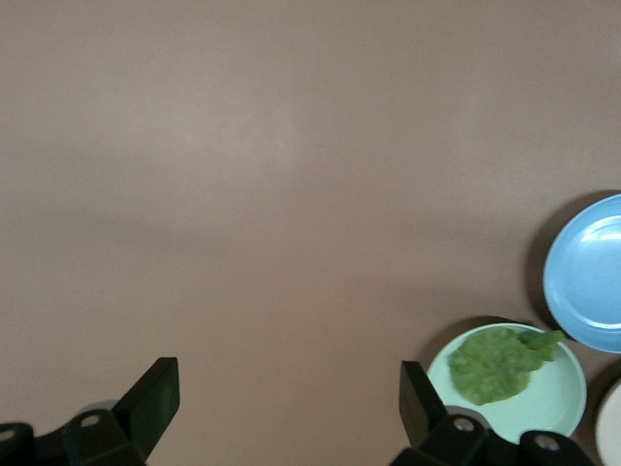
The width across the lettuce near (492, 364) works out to 13cm.
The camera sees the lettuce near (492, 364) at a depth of 48cm.
